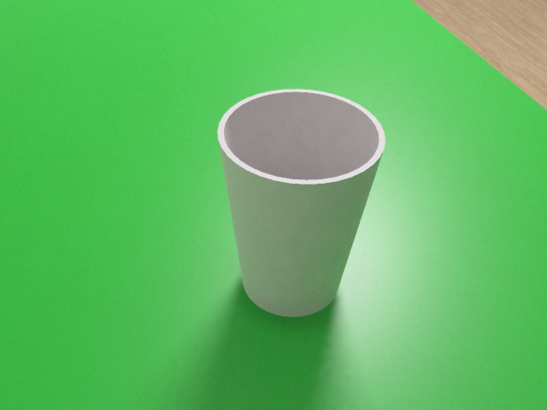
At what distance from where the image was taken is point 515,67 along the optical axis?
2495 millimetres

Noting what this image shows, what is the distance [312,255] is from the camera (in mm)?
318

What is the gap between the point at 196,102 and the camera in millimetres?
527

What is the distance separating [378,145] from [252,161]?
0.078 meters

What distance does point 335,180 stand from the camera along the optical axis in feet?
0.926

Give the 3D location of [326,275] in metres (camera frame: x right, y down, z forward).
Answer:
(0.028, 0.037, 0.337)

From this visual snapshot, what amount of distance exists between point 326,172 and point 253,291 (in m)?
0.079

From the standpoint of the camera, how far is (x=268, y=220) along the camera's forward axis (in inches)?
11.91

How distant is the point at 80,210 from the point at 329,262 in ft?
0.604

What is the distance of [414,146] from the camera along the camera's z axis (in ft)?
1.606

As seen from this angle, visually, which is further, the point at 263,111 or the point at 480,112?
the point at 480,112

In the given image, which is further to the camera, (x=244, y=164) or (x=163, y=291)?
(x=163, y=291)

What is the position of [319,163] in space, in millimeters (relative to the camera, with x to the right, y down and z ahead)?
(26, -24, 361)

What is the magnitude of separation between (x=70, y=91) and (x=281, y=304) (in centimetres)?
29.6

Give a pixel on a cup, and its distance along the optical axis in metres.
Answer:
[297,215], 0.295 metres

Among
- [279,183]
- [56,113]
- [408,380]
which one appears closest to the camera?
[279,183]

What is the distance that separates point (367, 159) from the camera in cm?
32.7

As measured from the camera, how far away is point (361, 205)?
0.314 meters
